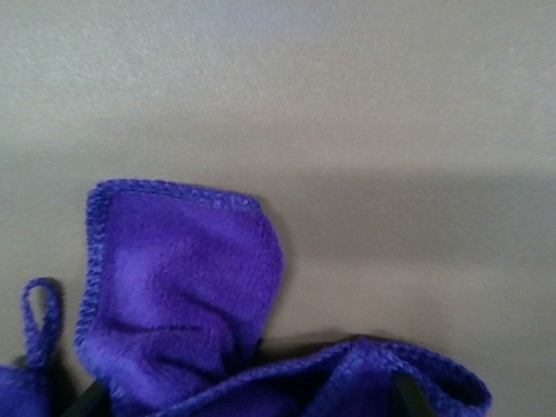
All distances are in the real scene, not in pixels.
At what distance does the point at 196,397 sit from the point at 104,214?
6.4 cm

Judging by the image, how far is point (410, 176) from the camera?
0.15 meters

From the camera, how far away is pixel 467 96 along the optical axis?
14.1 centimetres

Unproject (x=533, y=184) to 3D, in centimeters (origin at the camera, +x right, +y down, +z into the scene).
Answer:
(8.4, -0.8, 14.4)

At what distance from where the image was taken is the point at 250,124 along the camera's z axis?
146 millimetres

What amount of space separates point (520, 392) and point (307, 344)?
78 millimetres

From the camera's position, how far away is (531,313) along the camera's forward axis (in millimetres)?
150

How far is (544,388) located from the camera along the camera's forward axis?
0.15 m

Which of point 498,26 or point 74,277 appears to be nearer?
point 498,26

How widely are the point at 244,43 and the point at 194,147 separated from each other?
37mm

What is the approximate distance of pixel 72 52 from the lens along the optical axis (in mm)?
146

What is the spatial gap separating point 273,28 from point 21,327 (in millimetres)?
136

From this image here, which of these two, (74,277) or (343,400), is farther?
(74,277)

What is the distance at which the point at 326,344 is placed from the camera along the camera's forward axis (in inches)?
6.13

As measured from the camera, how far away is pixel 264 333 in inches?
6.15

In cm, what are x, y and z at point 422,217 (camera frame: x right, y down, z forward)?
(4.8, 0.3, 14.7)

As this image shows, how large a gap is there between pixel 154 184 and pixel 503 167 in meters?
0.11

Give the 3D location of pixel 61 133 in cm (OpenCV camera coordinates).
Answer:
(-7.1, -2.5, 15.0)

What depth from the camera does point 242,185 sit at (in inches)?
5.88
